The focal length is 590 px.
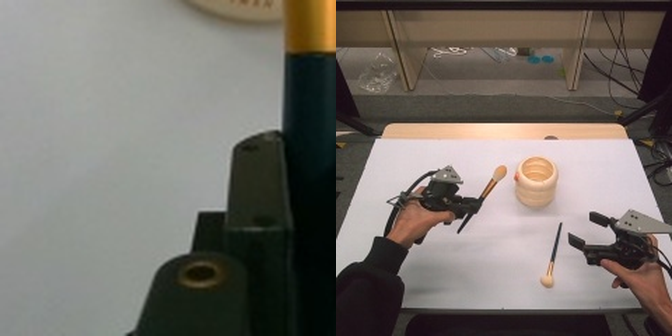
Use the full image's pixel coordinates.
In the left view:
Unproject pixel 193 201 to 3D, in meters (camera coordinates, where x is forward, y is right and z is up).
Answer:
(0.219, 0.010, -0.012)

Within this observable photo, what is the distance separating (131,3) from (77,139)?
0.235ft

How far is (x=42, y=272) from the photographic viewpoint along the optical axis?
21.0 cm

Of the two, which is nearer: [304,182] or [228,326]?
[228,326]

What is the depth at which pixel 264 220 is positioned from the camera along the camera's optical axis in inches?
2.76

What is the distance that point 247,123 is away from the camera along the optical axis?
0.234m

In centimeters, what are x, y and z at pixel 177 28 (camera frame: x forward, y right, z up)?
(25.7, 0.5, 6.1)

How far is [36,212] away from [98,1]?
0.102 m

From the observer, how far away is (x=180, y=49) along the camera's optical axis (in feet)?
0.827

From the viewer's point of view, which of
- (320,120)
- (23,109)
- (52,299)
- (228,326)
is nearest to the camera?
(228,326)

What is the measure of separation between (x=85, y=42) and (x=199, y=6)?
52 millimetres

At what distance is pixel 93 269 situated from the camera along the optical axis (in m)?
0.209

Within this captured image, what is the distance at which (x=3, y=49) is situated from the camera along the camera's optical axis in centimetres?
25.5

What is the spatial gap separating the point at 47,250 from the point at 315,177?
14.3 centimetres

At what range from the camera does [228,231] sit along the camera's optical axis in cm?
7.0

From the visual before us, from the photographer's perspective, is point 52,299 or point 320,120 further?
point 52,299

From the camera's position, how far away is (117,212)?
21.8 cm

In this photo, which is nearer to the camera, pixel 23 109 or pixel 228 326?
pixel 228 326

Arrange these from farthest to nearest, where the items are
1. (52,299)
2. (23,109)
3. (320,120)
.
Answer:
(23,109)
(52,299)
(320,120)

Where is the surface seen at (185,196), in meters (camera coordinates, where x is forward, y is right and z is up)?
(0.220, 0.007, -0.010)

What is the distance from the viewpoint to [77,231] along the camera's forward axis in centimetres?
21.6

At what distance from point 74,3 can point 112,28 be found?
0.072 ft

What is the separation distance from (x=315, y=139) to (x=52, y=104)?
0.170m
